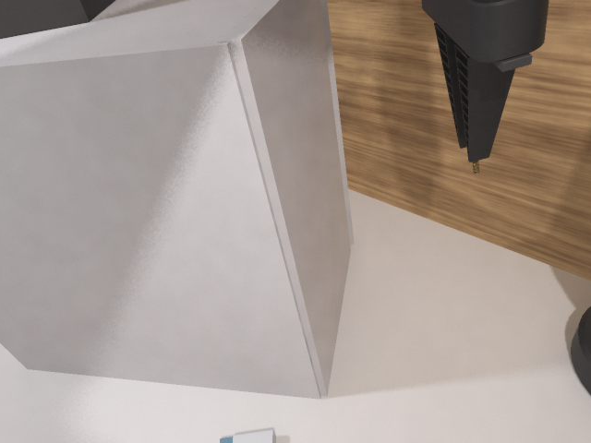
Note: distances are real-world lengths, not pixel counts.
| point-to-point distance the point at <457, 18>–the point at <100, 238> | 276 mm |
| estimated 3D distance, the point at <211, 99> to the point at <2, 355> | 460 mm |
| depth of the point at <107, 5> | 319 mm |
| the point at <45, 16> depth estimate | 278 mm |
